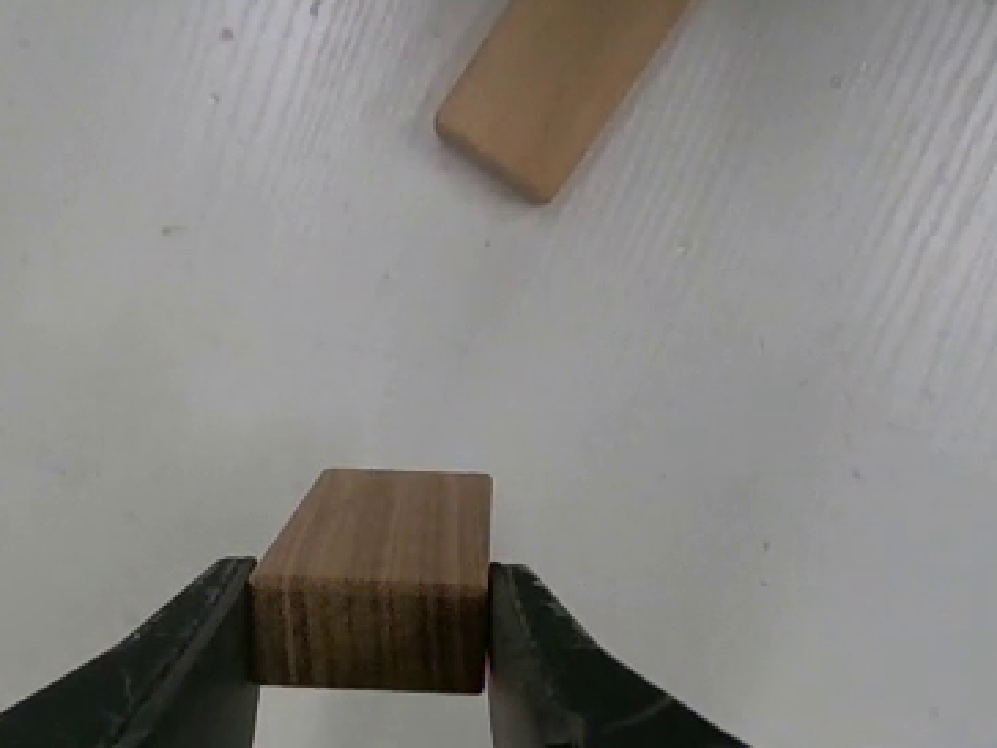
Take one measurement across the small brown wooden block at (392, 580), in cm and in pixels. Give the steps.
True size ≈ 3.0 cm
Opposite edges: (253, 575), (486, 584)
Apparent size = √((486 - 253)² + (584 - 575)²) = 233 px
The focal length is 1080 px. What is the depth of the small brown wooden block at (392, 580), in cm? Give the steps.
Distance from the camera = focal length · true size / apparent size = 1080 · 3.0 / 233 = 13.9 cm
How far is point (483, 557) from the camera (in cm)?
14.7
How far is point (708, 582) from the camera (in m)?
0.246
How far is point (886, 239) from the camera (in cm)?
23.2
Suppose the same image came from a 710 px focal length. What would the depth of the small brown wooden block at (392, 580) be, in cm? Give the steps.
Distance from the camera = focal length · true size / apparent size = 710 · 3.0 / 233 = 9.1 cm
